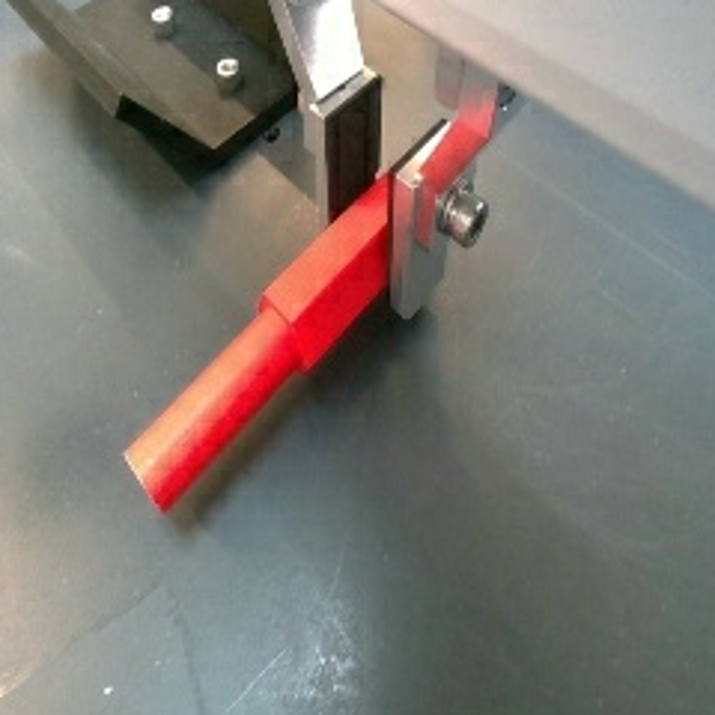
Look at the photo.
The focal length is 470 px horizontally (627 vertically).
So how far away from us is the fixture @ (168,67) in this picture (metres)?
0.204 m or so.
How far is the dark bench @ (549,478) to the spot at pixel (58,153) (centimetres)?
The distance is about 20.9 cm.
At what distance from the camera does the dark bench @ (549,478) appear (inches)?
I'd estimate 5.0 in.
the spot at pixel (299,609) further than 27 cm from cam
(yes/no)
no
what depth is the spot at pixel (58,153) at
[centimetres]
Roughly 19.1 cm.
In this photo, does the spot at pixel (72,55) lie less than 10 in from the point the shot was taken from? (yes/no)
yes
